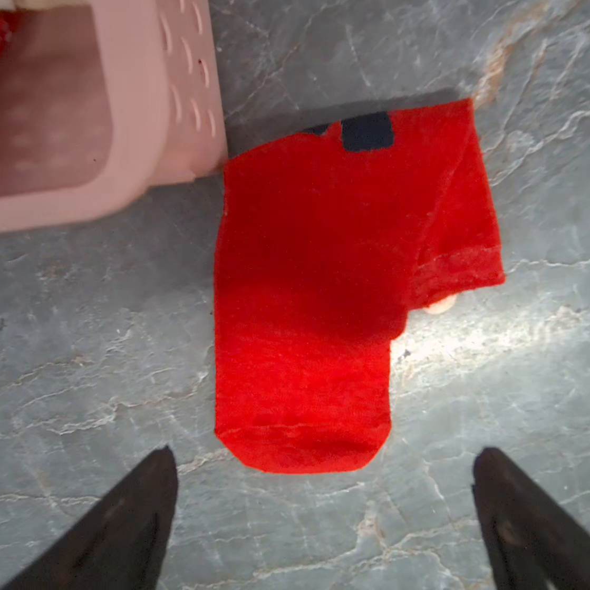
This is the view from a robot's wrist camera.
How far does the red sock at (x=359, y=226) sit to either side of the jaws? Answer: Right: 1.6 cm
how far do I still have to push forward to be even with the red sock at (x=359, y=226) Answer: 6.2 cm
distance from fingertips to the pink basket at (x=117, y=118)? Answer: 8.9 cm
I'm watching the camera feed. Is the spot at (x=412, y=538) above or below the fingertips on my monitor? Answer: Below
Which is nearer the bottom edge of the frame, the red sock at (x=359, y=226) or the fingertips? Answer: The fingertips
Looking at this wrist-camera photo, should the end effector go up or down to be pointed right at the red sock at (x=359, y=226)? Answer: Up
